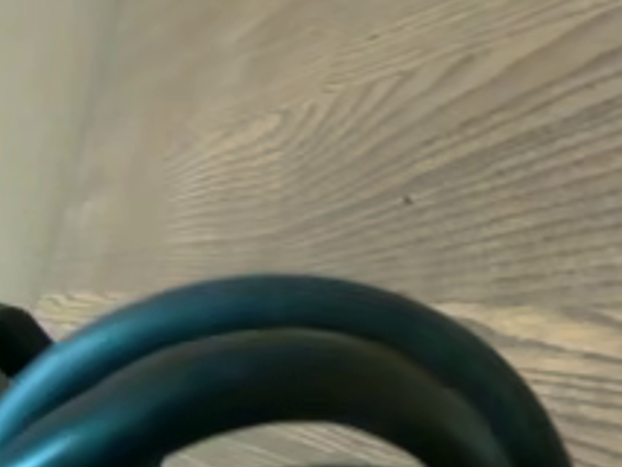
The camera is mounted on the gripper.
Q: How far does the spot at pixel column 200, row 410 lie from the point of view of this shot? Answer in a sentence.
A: The spot at pixel column 200, row 410 sits about 6.8 centimetres away.
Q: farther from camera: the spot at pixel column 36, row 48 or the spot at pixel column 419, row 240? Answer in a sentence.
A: It would be the spot at pixel column 36, row 48.
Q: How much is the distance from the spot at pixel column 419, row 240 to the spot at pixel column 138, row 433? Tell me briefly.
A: Around 37.3 centimetres.
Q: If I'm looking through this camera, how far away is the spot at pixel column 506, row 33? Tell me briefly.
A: Roughly 42.7 centimetres from the viewpoint.
